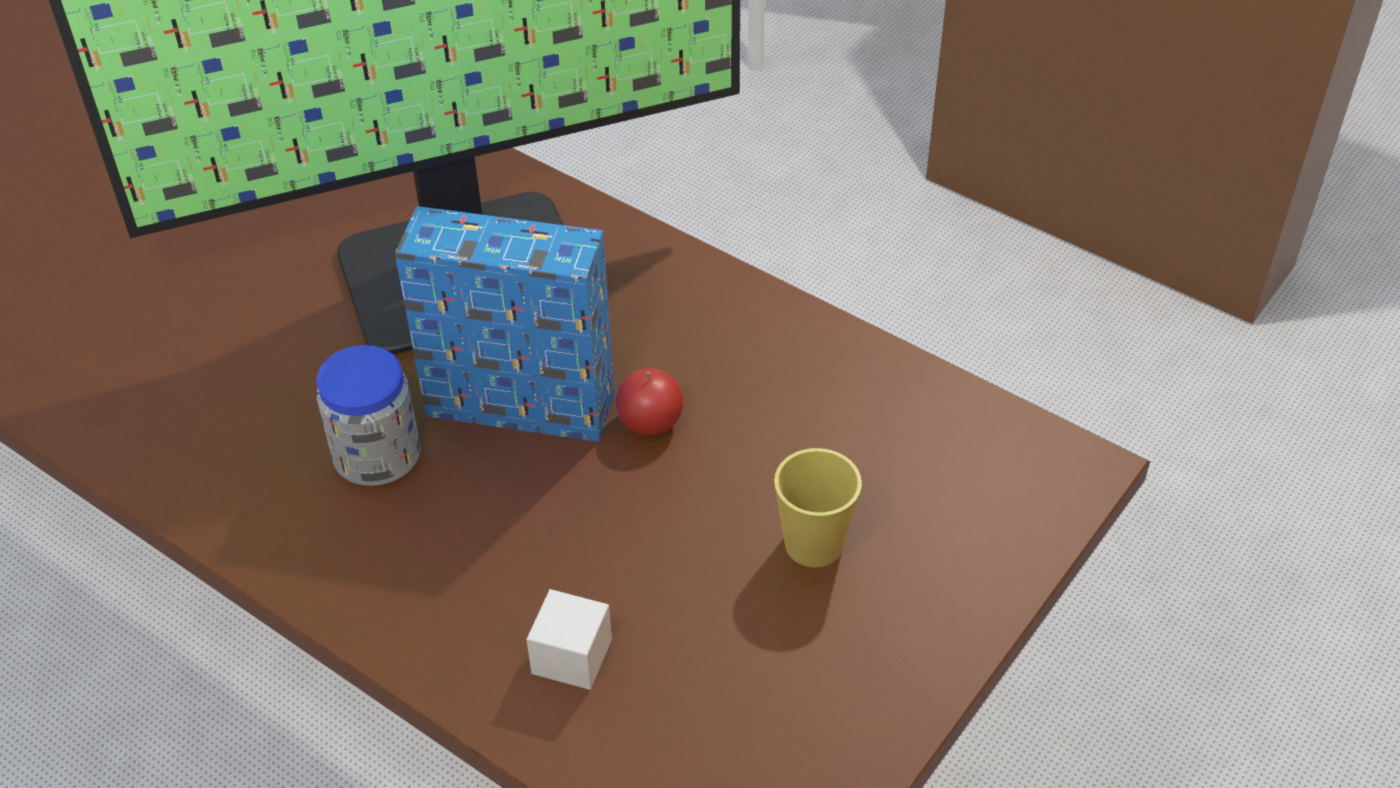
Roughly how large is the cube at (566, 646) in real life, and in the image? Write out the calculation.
Real span ≈ 6.8 cm
Endpoints: (557, 680), (580, 597)
Span in pixels = √((580 − 557)² + (680 − 597)²) = 86 px
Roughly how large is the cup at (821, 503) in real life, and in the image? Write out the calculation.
Real span ≈ 9.5 cm
Endpoints: (812, 449), (831, 562)
Span in pixels = √((831 − 812)² + (562 − 449)²) = 115 px
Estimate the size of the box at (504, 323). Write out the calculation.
Real span ≈ 17.4 cm
Endpoints: (406, 310), (610, 337)
Span in pixels = √((610 − 406)² + (337 − 310)²) = 206 px
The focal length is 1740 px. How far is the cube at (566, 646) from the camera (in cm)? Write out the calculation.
Distance = focal length × real span / span in pixels = 1740 × 6.8 / 86 = 137.6 cm
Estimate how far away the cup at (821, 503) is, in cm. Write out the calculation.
Distance = focal length × real span / span in pixels = 1740 × 9.5 / 115 = 143.7 cm
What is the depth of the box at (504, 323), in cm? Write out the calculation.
Distance = focal length × real span / span in pixels = 1740 × 17.4 / 206 = 147.0 cm
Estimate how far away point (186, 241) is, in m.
1.73
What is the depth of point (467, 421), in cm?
155.9
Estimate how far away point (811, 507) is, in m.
1.47
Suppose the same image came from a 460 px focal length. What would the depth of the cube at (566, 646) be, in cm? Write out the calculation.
Distance = focal length × real span / span in pixels = 460 × 6.8 / 86 = 36.4 cm
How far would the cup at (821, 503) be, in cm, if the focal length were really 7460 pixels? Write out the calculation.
Distance = focal length × real span / span in pixels = 7460 × 9.5 / 115 = 616.3 cm
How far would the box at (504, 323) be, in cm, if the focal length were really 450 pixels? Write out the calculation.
Distance = focal length × real span / span in pixels = 450 × 17.4 / 206 = 38.0 cm
